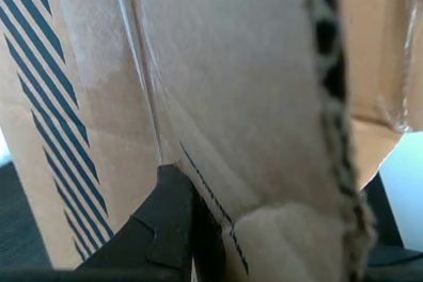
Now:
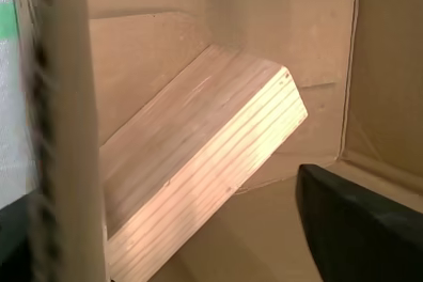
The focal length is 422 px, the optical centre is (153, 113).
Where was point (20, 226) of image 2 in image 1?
on the gripper
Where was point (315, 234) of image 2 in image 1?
on the gripper
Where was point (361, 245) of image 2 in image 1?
on the gripper
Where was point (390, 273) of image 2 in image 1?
on the gripper
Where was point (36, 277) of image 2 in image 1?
on the gripper
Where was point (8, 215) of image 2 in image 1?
on the gripper
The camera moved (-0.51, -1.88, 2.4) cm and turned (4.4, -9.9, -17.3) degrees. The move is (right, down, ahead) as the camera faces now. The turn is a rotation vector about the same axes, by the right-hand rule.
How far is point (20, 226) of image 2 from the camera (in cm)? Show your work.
Same point in image 1: it moves with the camera, so can't triangulate
Estimated depth ≈ 6.8 cm
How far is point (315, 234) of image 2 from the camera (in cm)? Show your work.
Same point in image 1: it moves with the camera, so can't triangulate
Estimated depth ≈ 9.6 cm
